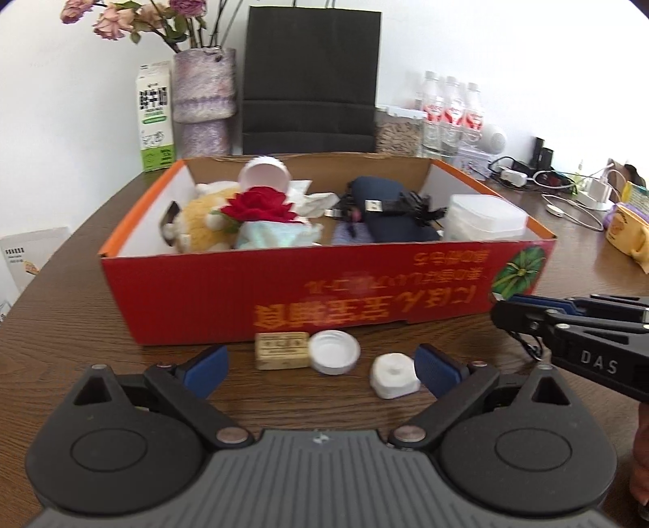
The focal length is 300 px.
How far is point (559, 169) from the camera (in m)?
0.731
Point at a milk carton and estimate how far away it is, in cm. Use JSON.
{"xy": [154, 79], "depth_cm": 43.5}
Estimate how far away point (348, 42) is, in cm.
43.8
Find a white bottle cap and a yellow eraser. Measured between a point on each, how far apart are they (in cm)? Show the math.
White bottle cap: pixel (334, 351), depth ≈ 17.7 cm
Yellow eraser: pixel (278, 351), depth ≈ 17.0 cm
Difference in the image plane ≈ 3.3 cm
Depth difference = 17.7 - 17.0 = 0.7 cm
Total distance = √(difference in the image plane² + depth difference²) = √(3.3² + 0.7²) = 3.4 cm
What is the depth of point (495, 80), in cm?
57.7
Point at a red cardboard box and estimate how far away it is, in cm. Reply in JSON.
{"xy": [172, 297], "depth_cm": 15.4}
